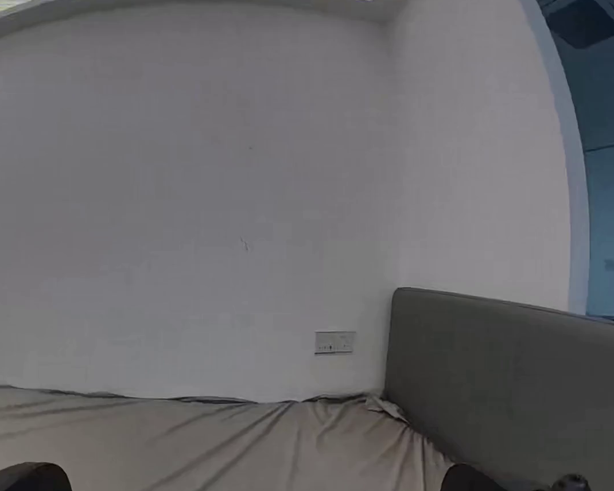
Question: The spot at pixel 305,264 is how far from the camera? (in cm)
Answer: ~132.6 cm.

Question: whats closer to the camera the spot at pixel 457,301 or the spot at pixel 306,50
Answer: The spot at pixel 457,301.

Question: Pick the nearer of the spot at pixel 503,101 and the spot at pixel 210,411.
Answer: The spot at pixel 503,101.

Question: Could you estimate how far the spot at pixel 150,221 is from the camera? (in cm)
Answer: ~118.1 cm.

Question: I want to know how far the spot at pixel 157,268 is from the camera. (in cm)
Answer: ~117.7 cm.

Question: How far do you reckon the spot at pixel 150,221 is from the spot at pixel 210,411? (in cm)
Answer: ~78.5 cm.

